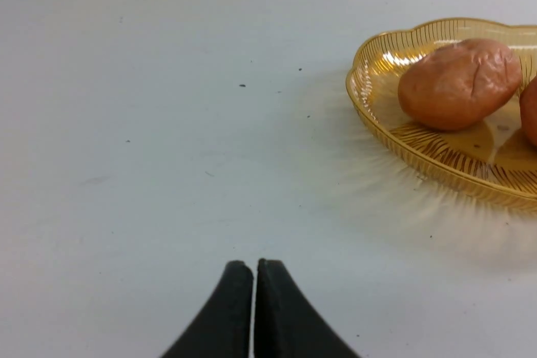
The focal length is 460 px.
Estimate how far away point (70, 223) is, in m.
0.31
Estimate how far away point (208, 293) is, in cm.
26.7
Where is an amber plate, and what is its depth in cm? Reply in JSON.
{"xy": [483, 160], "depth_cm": 34.3}
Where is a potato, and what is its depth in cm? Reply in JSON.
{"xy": [463, 80], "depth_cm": 33.1}
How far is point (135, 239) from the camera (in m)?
0.30
